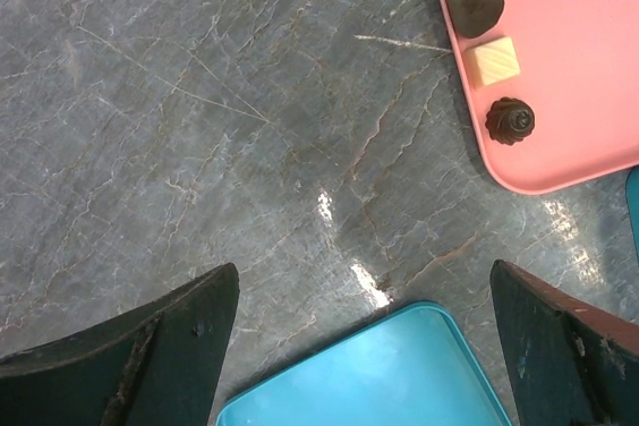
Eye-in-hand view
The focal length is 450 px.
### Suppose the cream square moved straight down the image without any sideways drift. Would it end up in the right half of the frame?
Yes

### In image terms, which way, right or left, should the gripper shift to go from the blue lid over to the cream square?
Right

